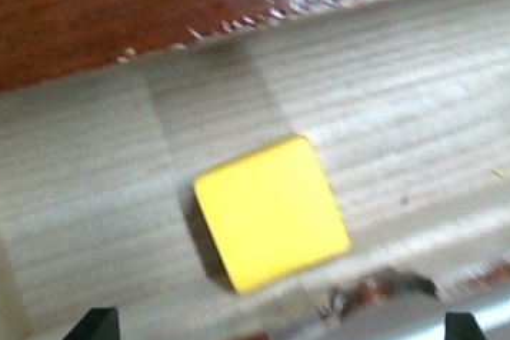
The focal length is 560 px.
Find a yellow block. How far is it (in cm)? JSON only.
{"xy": [267, 205], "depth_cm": 21.4}
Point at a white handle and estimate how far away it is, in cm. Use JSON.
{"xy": [506, 305], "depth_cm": 25.2}
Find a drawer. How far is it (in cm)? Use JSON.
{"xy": [502, 122], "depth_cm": 27.8}
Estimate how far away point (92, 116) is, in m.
0.252
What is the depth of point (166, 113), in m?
0.257
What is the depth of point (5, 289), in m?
0.238
